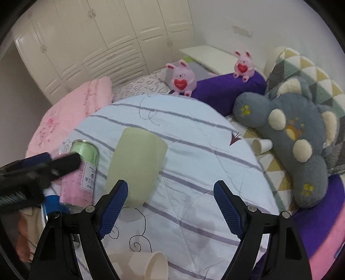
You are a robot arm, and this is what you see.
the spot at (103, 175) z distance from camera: 24cm.
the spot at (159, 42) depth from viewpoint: 135cm.
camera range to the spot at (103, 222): 6cm.
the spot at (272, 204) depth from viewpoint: 16cm.
